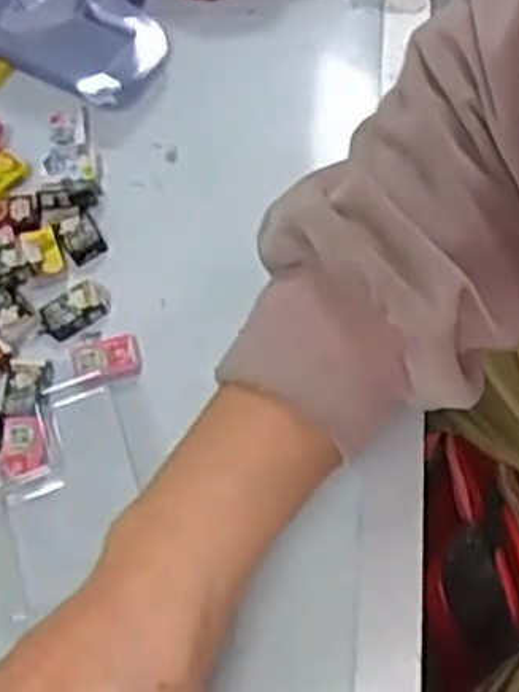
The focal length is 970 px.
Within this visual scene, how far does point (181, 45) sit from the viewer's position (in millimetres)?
500

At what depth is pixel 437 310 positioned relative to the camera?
301mm

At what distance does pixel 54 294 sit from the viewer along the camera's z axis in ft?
1.451

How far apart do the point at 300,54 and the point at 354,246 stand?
0.711 ft

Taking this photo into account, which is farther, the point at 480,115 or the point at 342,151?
the point at 342,151

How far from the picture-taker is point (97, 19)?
1.625 feet

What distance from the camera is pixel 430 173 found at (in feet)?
1.043

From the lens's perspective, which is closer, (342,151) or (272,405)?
(272,405)

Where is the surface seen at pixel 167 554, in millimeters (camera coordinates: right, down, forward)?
(-27, 62, 302)

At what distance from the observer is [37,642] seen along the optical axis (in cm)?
30.0

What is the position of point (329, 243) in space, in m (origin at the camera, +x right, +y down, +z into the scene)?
(0.023, -0.034, 0.319)

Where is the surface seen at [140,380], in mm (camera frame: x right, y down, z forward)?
(-49, 14, 426)

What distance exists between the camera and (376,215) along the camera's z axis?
1.048 ft

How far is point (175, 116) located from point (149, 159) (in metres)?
0.025

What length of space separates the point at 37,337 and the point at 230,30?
0.635 ft

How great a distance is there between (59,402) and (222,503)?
14.0cm

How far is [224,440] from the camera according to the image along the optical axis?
0.313 meters

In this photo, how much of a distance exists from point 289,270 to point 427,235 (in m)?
0.050

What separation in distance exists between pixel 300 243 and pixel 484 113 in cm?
7.6

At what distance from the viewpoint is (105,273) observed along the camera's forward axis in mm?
452
